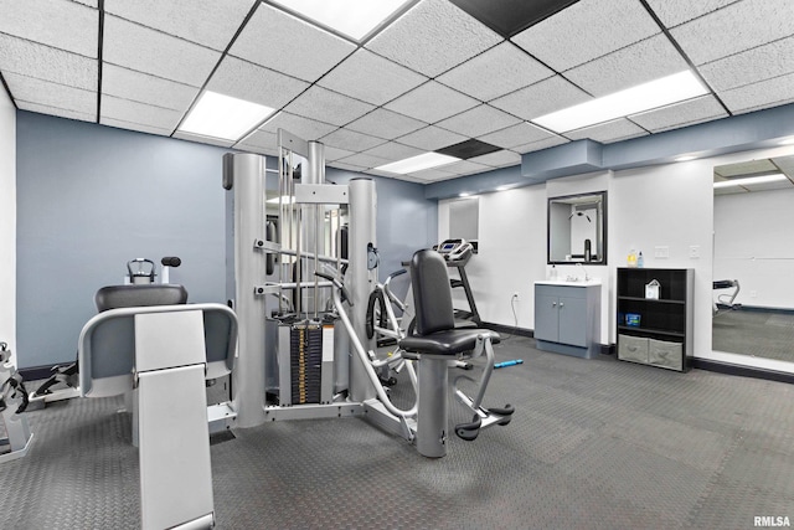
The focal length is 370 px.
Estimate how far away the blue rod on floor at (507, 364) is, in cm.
436.3
